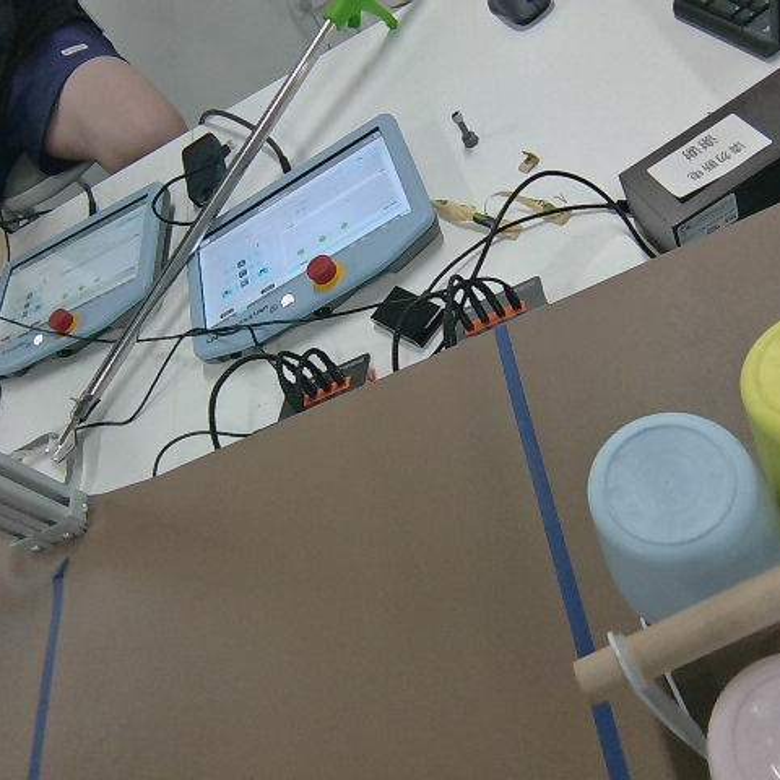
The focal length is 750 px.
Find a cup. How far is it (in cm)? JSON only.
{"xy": [680, 499], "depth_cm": 25.5}
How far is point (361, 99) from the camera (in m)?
0.964
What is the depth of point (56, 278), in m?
1.019
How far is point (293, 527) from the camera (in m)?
0.527
